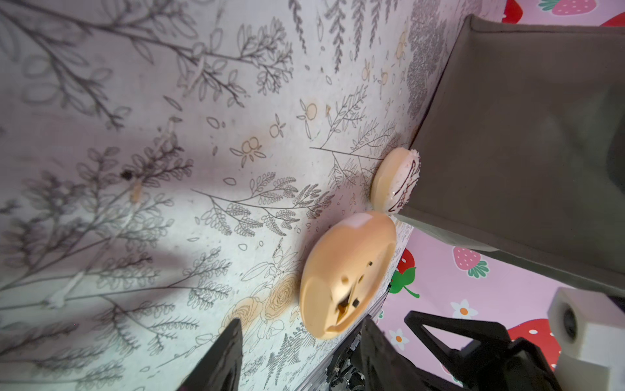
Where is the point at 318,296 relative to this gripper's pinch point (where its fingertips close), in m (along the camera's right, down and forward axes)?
(0.009, 0.010, 0.054)

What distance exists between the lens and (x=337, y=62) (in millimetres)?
116

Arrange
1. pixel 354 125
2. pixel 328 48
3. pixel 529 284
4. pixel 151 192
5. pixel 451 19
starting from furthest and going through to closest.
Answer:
1. pixel 529 284
2. pixel 451 19
3. pixel 354 125
4. pixel 328 48
5. pixel 151 192

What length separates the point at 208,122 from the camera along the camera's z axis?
0.076m

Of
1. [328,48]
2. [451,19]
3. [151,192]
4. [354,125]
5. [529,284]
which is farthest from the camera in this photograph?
[529,284]

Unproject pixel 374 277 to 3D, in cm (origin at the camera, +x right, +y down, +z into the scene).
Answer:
(6.5, 6.5, 20.5)

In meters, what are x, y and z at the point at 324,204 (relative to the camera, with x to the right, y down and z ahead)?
(0.014, 0.001, 0.160)

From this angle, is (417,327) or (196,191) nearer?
(196,191)

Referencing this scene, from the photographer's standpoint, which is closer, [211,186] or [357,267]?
[211,186]

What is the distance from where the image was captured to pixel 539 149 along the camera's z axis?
0.216 meters

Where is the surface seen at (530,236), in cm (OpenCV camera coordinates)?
(22.3, 3.0, 21.6)

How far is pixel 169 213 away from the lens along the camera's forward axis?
0.077 m

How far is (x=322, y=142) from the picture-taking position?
131 millimetres

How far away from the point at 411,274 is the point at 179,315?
725mm

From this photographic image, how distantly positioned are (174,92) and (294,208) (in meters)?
0.082

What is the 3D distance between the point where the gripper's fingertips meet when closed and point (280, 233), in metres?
0.051

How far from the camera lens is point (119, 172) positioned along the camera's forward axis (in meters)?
0.062

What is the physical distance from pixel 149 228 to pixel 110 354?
0.154ft

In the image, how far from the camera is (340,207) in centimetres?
18.4

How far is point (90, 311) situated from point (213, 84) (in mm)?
78

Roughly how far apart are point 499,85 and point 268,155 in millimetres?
289

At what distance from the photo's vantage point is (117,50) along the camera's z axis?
0.053 meters

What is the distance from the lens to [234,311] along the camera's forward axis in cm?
12.5

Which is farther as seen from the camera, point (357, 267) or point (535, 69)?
point (535, 69)

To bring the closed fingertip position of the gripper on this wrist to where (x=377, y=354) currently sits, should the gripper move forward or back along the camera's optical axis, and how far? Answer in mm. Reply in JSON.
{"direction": "back", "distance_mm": 21}

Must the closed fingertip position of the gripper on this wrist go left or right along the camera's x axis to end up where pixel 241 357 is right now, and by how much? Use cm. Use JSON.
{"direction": "left", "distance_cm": 2.6}

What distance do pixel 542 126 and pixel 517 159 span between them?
34 millimetres
